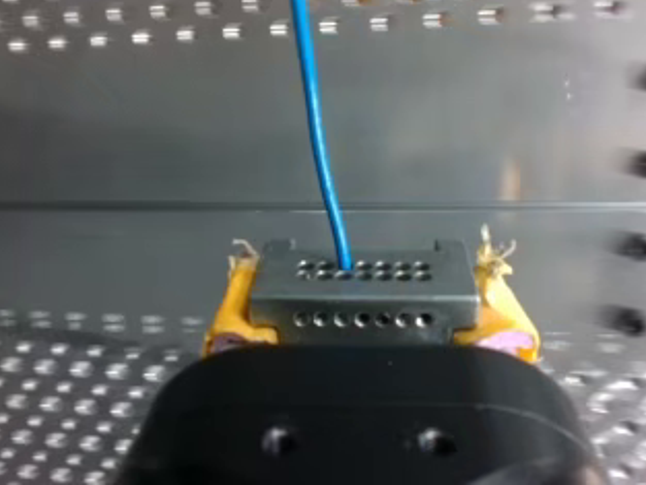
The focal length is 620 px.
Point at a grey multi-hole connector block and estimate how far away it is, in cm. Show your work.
Location: (403, 300)
Edge pixels: (252, 291), (477, 294)
Apparent span = √((477 - 252)² + (294 - 291)²) = 225 px
True span ≈ 4.3 cm
Distance = focal length × true span / apparent span = 620 × 4.3 / 225 = 11.8 cm
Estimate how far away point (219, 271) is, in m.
0.28
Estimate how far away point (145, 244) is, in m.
0.28
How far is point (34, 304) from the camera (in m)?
0.30
